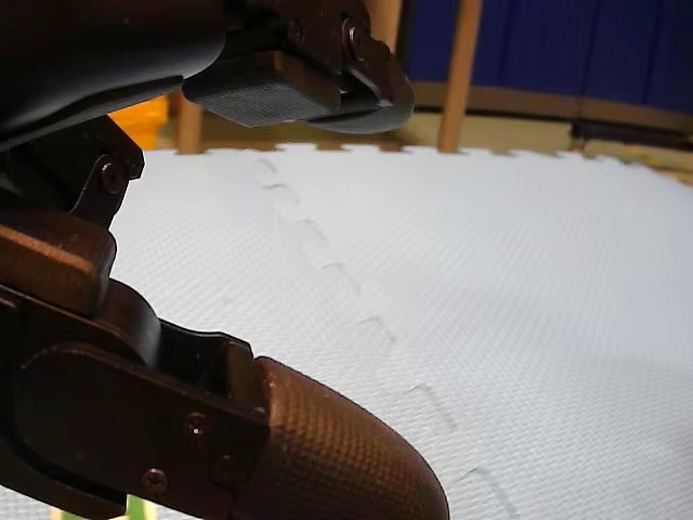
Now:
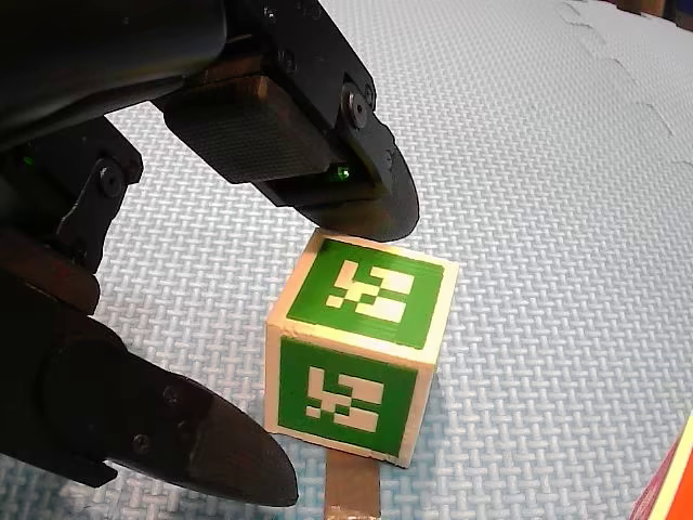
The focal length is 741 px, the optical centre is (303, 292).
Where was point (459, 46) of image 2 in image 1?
[167, 240]
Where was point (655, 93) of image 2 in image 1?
[351, 245]
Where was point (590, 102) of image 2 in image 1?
[286, 275]
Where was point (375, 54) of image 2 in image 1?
hidden
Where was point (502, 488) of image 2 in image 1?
out of view
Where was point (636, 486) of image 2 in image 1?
out of view
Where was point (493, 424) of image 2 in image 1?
out of view
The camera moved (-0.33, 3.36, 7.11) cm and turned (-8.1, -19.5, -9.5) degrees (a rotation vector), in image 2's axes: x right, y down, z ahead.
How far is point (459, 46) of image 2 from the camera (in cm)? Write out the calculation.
Match in image 1: (167, 240)
Lens distortion: too large to triangulate
Estimated depth ≈ 33.8 cm
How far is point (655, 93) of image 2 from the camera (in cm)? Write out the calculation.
Match in image 1: (351, 245)
Lens distortion: too large to triangulate
Estimated depth ≈ 32.1 cm
